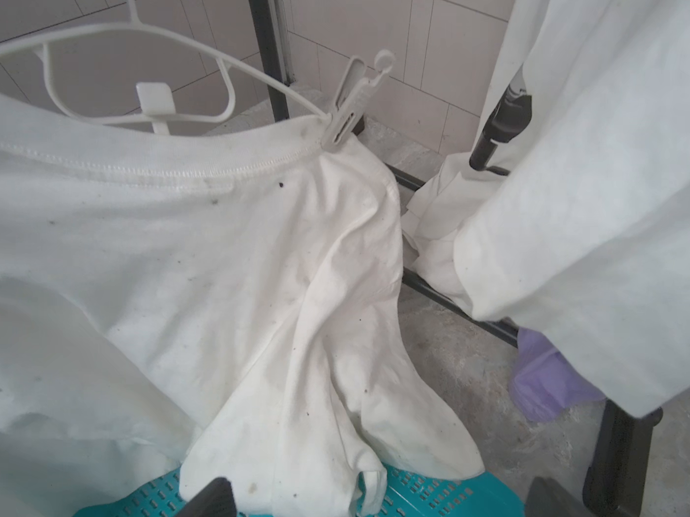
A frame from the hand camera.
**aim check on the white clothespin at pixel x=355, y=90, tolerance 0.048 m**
No

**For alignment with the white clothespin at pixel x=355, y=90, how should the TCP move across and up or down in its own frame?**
Left 0.019 m, up 0.109 m

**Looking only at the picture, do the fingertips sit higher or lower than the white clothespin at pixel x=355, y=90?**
Lower

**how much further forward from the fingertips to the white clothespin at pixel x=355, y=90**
0.206 m

